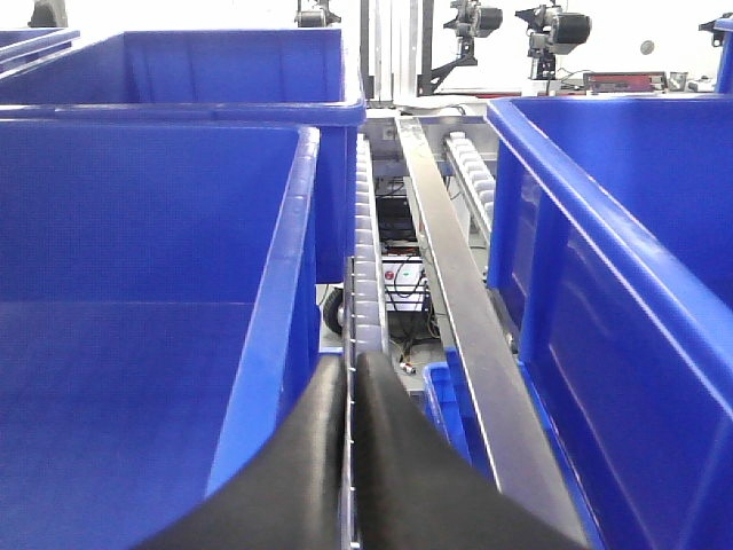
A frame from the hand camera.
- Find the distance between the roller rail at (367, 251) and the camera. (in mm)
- The distance from the camera to the roller rail at (367, 251) is 604 mm.
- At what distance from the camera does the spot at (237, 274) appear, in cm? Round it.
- The camera is separated from the spot at (237, 274) by 48 cm.
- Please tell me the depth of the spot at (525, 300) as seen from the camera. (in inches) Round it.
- Relative to the camera, the spot at (525, 300) sits at a depth of 16 in.
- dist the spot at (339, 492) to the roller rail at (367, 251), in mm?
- The spot at (339, 492) and the roller rail at (367, 251) are 536 mm apart.
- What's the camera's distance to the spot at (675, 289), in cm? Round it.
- From where the picture was taken, the spot at (675, 289) is about 21 cm away.
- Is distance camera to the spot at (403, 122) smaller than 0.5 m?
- no
